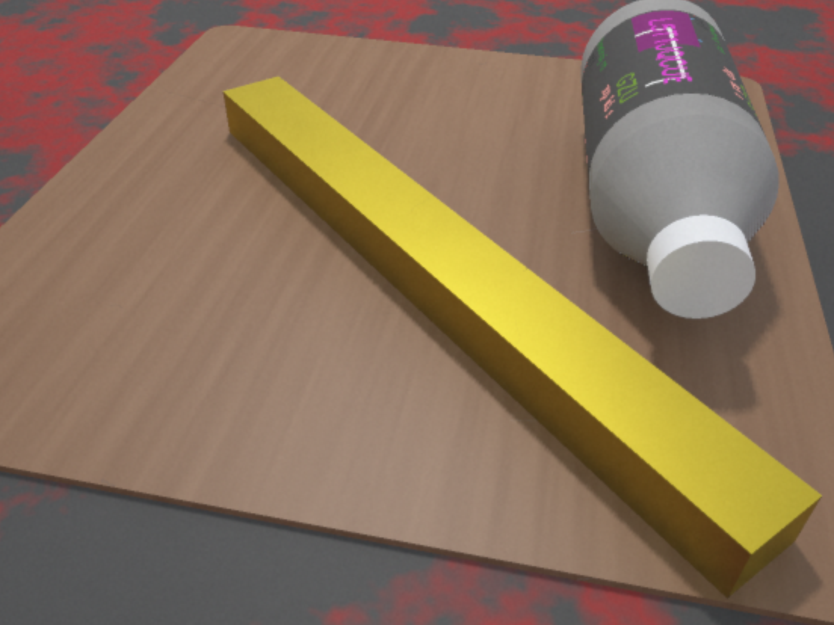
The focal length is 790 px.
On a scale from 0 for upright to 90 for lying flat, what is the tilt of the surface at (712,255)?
0°
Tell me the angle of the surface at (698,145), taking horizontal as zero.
31°
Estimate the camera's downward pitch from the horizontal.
42°
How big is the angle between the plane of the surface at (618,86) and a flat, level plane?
48°
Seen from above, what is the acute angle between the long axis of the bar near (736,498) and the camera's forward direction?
36°
